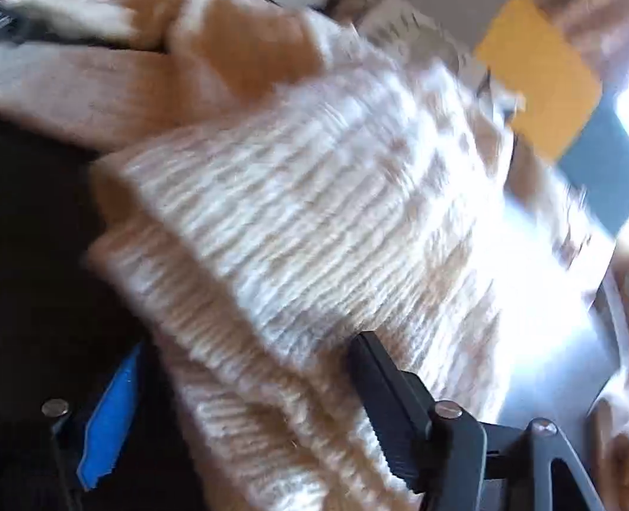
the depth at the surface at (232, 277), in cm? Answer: It's about 9.0cm away.
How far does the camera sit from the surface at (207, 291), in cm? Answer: 9.2cm, roughly.
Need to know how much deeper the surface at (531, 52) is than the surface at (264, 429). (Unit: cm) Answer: 63.6cm.
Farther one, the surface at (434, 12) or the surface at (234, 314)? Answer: The surface at (434, 12) is further.
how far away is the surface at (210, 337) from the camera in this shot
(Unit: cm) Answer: The surface at (210, 337) sits about 9.1cm away.
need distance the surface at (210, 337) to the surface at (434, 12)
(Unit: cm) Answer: Around 92.3cm, point to point.
